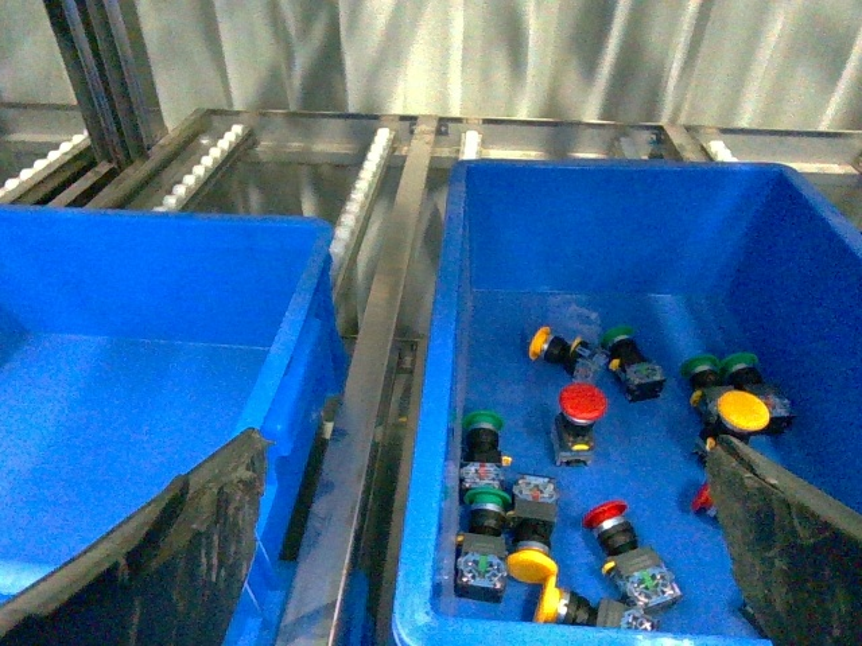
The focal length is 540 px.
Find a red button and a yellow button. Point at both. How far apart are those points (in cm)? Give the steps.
Red button: at (582, 401), depth ≈ 47.3 cm
Yellow button: at (741, 411), depth ≈ 46.7 cm
Difference across the image ≈ 13.8 cm
Depth difference = 47.3 - 46.7 = 0.6 cm
Total distance = sqrt(difference across the image^2 + depth difference^2) = sqrt(13.8^2 + 0.6^2) = 13.8 cm
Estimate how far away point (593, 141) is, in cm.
97.2
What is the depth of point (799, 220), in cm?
52.8
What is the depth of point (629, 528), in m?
0.413
